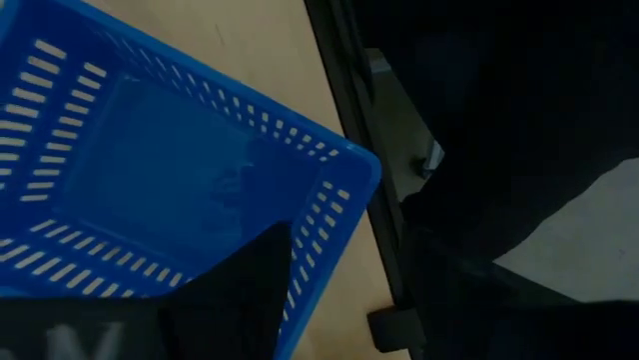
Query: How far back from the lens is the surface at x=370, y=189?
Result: 5.4 in
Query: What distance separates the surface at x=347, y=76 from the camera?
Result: 7.5 in
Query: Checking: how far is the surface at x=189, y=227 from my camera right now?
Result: 7.4 in
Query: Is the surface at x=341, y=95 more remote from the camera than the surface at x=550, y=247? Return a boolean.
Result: false
